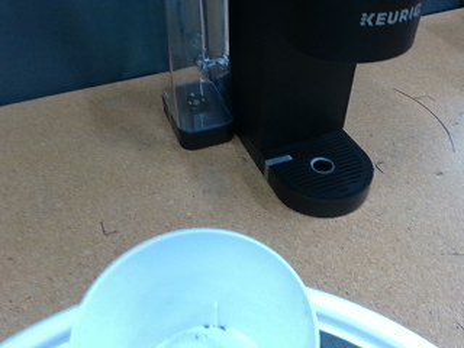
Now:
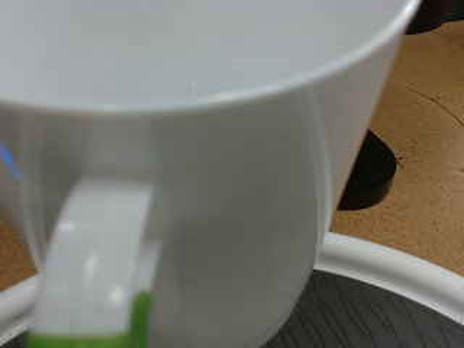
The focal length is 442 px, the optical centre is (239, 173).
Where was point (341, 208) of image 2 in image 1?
[319, 215]
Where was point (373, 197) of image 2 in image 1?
[350, 205]
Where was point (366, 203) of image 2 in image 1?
[343, 211]
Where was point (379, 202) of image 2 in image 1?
[356, 209]
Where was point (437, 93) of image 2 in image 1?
[420, 92]
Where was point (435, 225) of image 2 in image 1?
[410, 231]
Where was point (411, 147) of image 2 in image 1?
[390, 150]
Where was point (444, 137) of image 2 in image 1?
[424, 139]
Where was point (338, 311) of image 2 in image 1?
out of view
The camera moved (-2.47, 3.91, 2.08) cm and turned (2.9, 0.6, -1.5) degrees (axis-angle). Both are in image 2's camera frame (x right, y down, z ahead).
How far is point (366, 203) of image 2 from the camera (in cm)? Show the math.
Same point in image 1: (343, 211)
Lens distortion: small
With the camera's turn undone = (343, 211) rotated by (-2.9, -0.6, 1.5) degrees = (337, 236)
Shift in y = 236 − 203 = 33 px
Pixels from centre = 236 − 173 = 63 px
Depth = (focal length × move down − pixels from centre × move ahead) / shift = (442 × 3.91 − 63 × 2.08) / 33 = (1728.22 − 131.04) / 33 = 1597.18 / 33 = 48.4 cm
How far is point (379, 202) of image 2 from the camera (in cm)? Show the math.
Same point in image 1: (356, 209)
Lens distortion: small
With the camera's turn undone = (356, 209) rotated by (-2.9, -0.6, 1.5) degrees = (350, 235)
Shift in y = 235 − 202 = 33 px
Pixels from centre = 235 − 173 = 62 px
Depth = (focal length × move down − pixels from centre × move ahead) / shift = (442 × 3.91 − 62 × 2.08) / 33 = (1728.22 − 128.96) / 33 = 1599.26 / 33 = 48.5 cm
